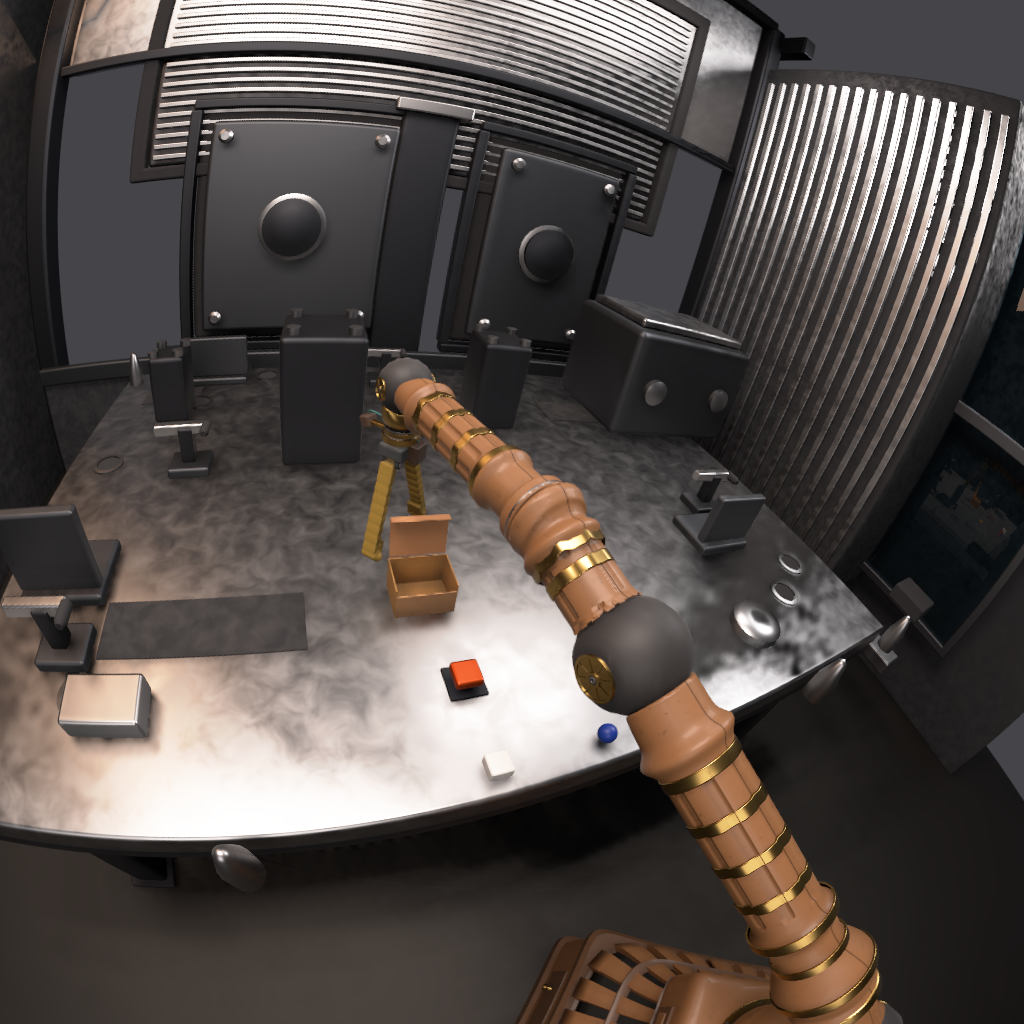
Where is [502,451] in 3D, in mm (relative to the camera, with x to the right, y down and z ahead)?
(-11, -72, 566)

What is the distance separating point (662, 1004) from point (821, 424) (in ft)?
7.24

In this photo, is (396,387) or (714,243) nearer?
(396,387)

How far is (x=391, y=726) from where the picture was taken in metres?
0.70

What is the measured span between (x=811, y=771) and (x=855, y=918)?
71.5 cm

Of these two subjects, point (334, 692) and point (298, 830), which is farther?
point (334, 692)

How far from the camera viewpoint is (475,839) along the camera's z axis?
4.060 ft

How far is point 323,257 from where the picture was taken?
1666 mm

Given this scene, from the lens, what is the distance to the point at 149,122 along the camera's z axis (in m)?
1.04

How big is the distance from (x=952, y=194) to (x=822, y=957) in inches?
92.45

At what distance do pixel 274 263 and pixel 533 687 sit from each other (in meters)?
1.83

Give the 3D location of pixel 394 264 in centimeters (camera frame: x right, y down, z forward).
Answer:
(-50.2, -105.7, 182.3)

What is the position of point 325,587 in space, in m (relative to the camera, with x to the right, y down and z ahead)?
(-0.371, 0.150, 0.898)

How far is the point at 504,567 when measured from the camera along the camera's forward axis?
106.4cm

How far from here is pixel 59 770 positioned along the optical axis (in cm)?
42.7

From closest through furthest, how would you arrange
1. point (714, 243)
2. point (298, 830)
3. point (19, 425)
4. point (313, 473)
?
point (298, 830) < point (313, 473) < point (19, 425) < point (714, 243)

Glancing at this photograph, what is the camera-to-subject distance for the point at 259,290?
164.2 cm

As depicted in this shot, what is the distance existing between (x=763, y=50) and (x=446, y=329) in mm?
2521

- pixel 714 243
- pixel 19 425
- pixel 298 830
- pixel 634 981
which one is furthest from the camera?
pixel 714 243

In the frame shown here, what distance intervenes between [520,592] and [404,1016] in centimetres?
122.4

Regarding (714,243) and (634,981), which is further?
(714,243)

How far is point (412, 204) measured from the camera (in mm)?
1681

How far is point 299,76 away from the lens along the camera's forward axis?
3.954 feet
